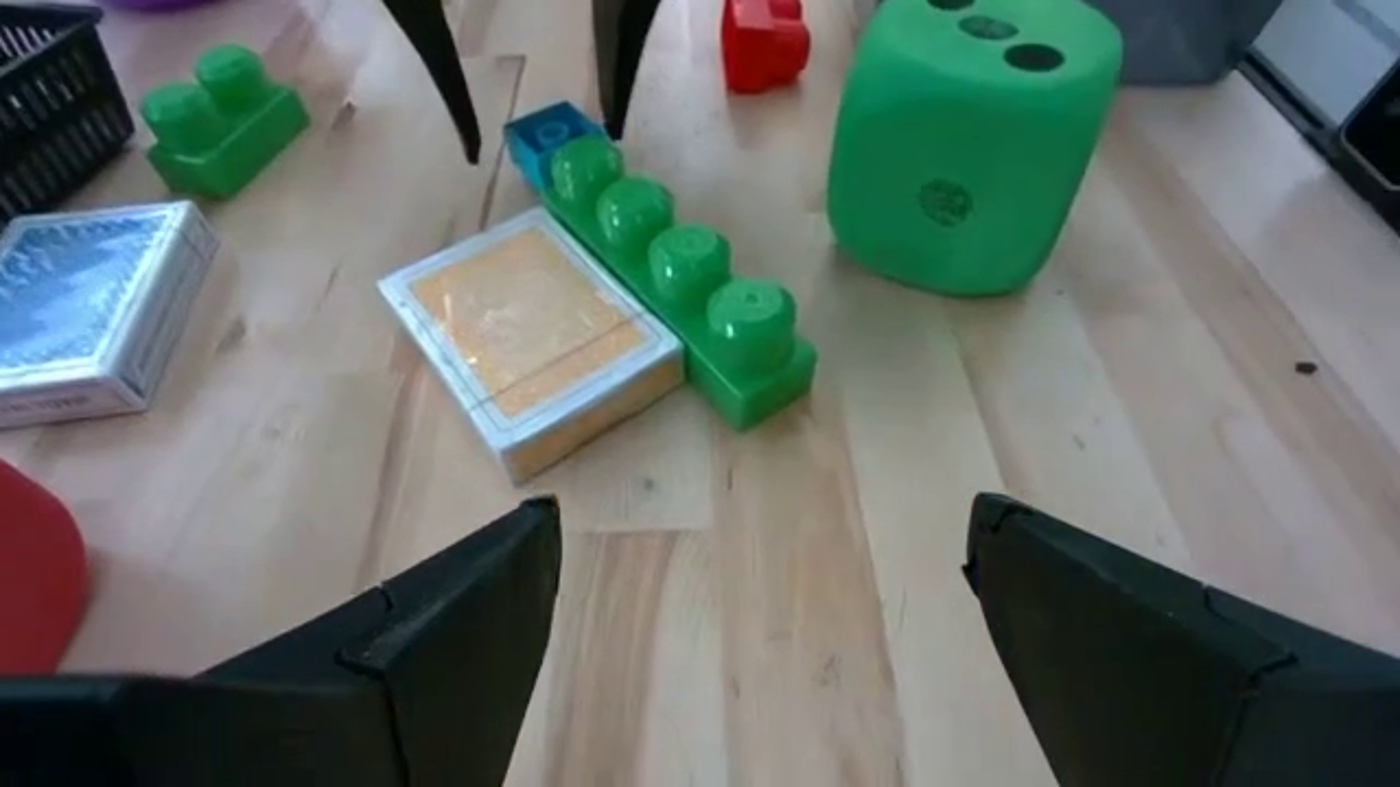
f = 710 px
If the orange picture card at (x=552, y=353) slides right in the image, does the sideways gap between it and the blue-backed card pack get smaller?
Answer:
no
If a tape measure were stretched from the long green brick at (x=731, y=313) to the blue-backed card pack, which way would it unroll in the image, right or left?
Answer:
left
